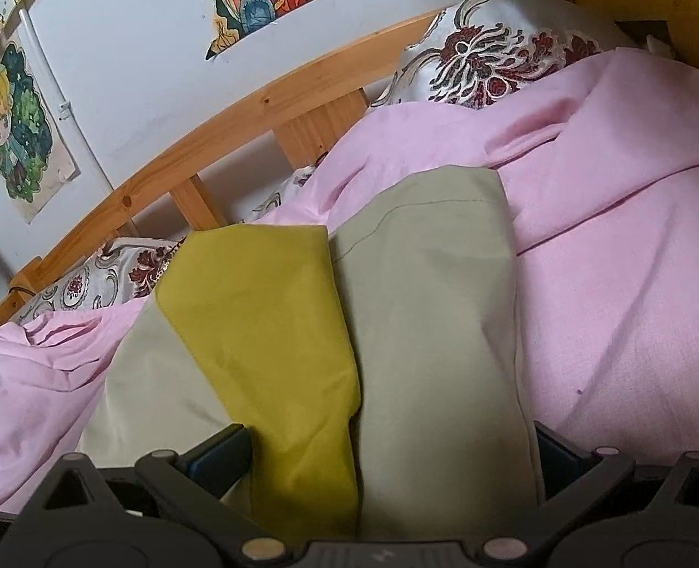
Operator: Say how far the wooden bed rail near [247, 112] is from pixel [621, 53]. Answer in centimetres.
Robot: About 41.3 cm, straight-line.
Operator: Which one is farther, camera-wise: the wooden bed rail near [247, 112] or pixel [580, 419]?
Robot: The wooden bed rail near [247, 112], it's more distant.
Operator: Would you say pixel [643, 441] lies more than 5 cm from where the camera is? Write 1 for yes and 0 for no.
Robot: 1
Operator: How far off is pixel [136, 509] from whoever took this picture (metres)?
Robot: 0.073 m, roughly.
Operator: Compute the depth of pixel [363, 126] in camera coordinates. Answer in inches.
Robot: Estimated at 12.0 in.
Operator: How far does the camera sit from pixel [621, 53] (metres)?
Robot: Approximately 0.164 m.
